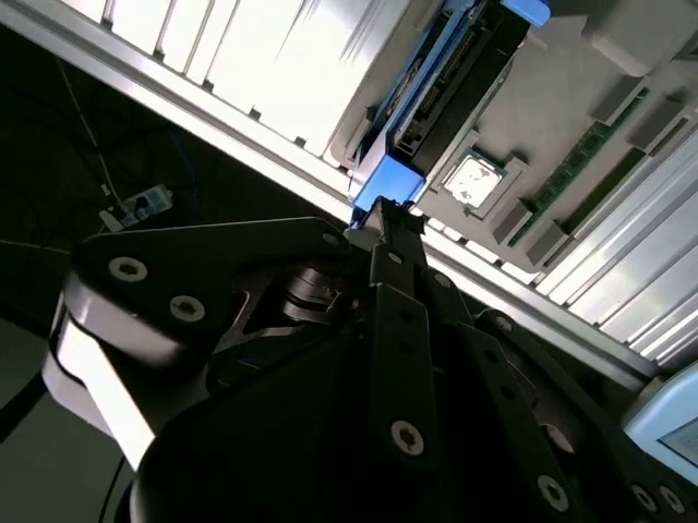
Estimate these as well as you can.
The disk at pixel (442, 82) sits 166 millimetres from the camera.
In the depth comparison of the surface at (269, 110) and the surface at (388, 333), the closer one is the surface at (388, 333).
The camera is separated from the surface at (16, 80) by 1114 millimetres.
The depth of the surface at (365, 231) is 151 millimetres.
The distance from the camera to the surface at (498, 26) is 154 millimetres.
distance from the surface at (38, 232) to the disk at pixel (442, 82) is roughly 1518 millimetres
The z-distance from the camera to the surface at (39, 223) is 1303 millimetres.
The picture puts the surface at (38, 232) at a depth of 1317 millimetres.
